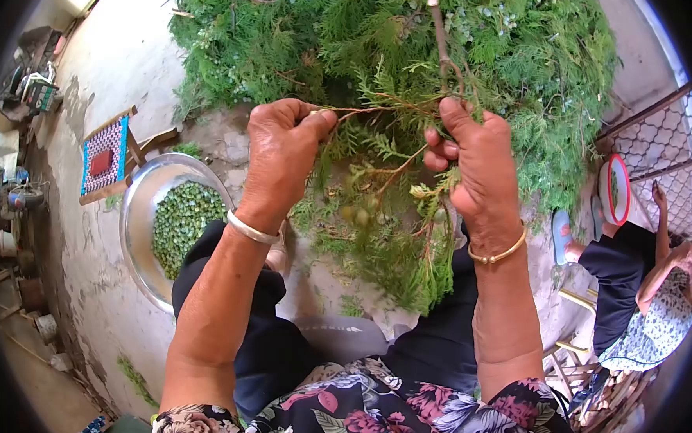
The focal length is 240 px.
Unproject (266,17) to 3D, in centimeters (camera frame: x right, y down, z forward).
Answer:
(-18.8, -47.2, 40.3)

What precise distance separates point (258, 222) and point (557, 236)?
3.319 ft

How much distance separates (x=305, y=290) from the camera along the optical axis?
685 mm

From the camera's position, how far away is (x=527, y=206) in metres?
0.70

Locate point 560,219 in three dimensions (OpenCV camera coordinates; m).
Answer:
(0.823, 0.017, 0.647)

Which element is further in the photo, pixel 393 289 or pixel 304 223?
pixel 304 223

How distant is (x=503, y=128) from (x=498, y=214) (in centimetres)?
7.4

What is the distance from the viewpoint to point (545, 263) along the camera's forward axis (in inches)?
27.31

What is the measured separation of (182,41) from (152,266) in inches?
30.54

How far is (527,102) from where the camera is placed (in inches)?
15.19

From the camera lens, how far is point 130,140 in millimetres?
497

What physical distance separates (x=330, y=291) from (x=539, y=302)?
2.800ft

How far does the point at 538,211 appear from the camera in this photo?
2.275 feet

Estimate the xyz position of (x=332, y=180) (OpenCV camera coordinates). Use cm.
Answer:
(-3.7, -10.0, 67.4)

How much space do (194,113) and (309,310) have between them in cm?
76.2

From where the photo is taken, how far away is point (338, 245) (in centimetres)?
68.2

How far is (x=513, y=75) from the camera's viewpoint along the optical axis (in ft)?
1.26

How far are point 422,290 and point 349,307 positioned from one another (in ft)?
1.48

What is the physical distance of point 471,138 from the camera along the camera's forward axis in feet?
0.52
